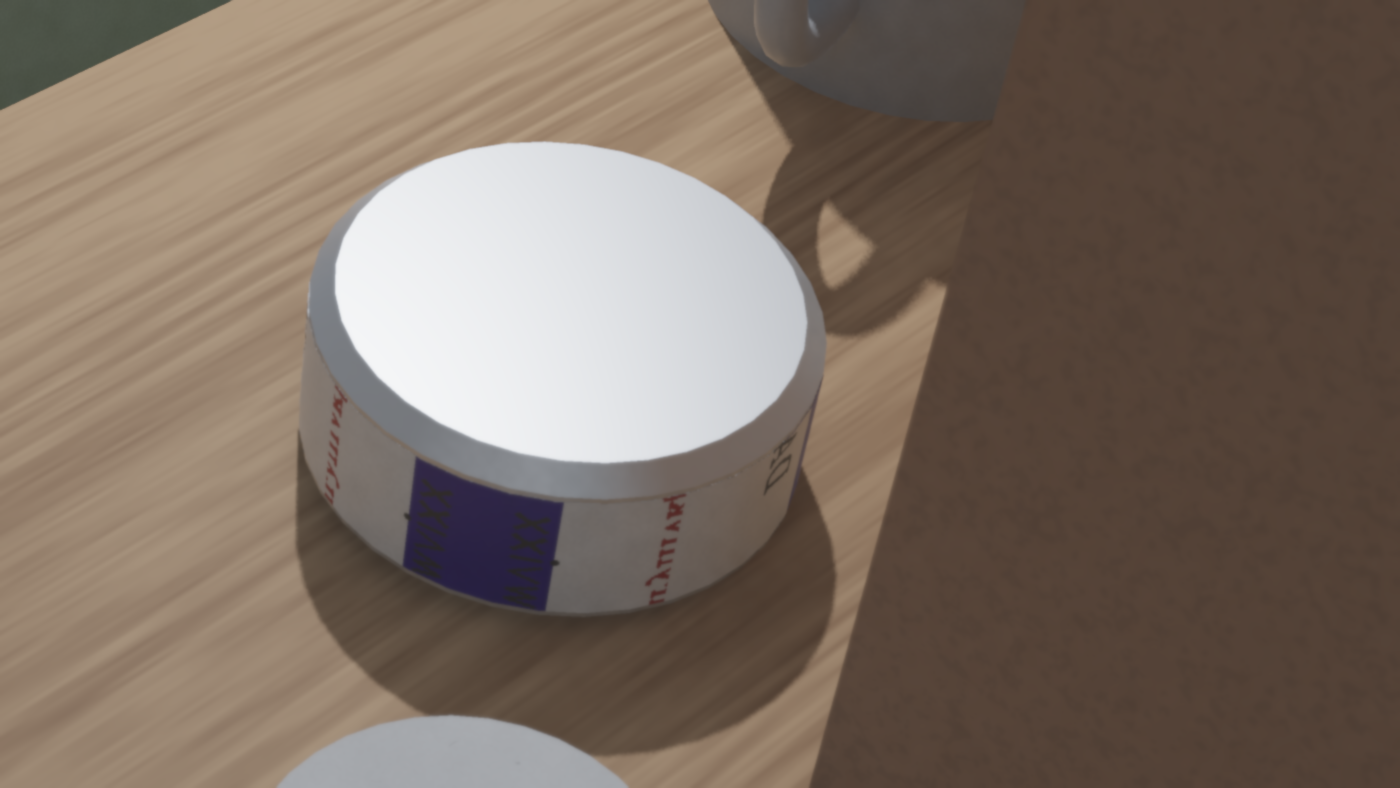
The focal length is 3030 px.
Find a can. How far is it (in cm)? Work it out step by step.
Position in the image: (558, 378)
Edge pixels: (305, 333), (810, 425)
Size in pixels = √((810 - 305)² + (425 - 333)²) = 513 px
Physical size ≈ 8.2 cm
Distance = focal length · physical size / size in pixels = 3030 · 8.2 / 513 = 48.4 cm
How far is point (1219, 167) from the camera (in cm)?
34.3
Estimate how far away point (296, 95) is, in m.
0.57
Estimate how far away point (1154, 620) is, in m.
0.38
